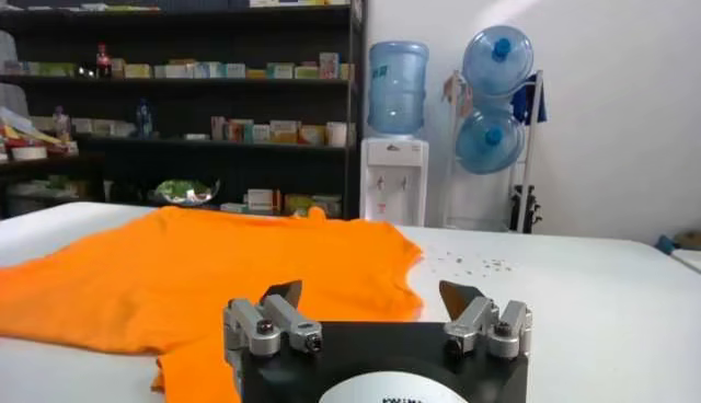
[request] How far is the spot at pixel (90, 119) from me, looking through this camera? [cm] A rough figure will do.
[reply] The camera is 216 centimetres from the spot at pixel (90, 119).
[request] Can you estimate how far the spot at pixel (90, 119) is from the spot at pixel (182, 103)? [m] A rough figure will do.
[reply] Around 0.60 metres.
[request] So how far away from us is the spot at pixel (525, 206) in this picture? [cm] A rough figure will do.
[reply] 159 centimetres.
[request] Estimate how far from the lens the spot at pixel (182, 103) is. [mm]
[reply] I'd say 2090 millimetres.
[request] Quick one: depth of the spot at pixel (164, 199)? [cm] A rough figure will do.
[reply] Its depth is about 196 centimetres.
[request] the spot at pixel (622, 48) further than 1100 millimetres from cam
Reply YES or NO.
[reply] YES
